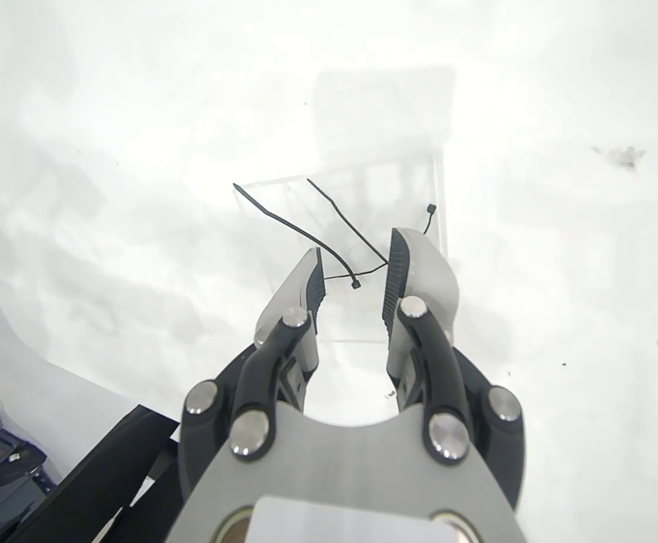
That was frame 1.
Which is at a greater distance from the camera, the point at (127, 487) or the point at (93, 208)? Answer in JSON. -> {"answer": "point at (127, 487)"}
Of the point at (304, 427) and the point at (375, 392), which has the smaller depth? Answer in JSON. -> {"answer": "point at (304, 427)"}
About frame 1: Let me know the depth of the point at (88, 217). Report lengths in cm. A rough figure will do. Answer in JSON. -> {"answer_cm": 23}
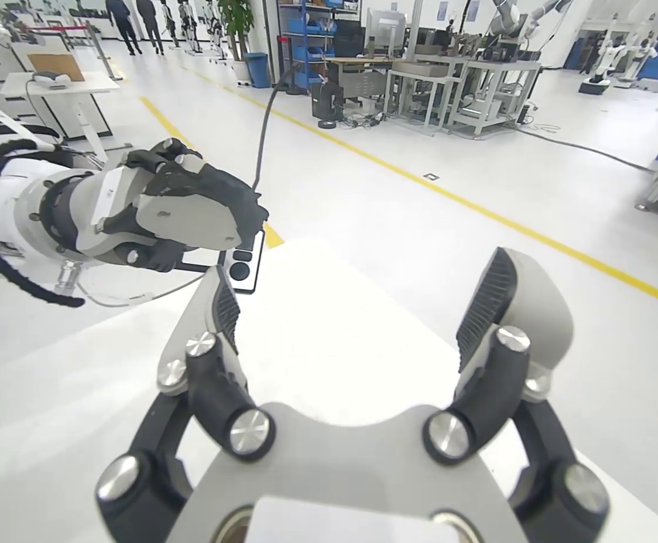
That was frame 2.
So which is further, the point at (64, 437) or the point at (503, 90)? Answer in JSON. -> {"answer": "point at (503, 90)"}
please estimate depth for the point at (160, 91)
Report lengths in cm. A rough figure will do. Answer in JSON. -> {"answer_cm": 447}
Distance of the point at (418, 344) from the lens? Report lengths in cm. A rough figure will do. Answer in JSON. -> {"answer_cm": 45}
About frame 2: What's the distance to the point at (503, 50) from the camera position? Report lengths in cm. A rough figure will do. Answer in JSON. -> {"answer_cm": 270}
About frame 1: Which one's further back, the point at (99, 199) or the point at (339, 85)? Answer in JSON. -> {"answer": "point at (99, 199)"}
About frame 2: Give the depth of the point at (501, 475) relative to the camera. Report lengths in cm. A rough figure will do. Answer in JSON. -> {"answer_cm": 32}
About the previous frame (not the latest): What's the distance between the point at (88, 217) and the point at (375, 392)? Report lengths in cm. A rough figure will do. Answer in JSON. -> {"answer_cm": 27}
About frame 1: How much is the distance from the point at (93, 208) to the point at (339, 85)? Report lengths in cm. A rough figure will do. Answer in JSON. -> {"answer_cm": 22}
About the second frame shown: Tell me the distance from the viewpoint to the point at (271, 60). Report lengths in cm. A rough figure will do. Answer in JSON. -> {"answer_cm": 453}
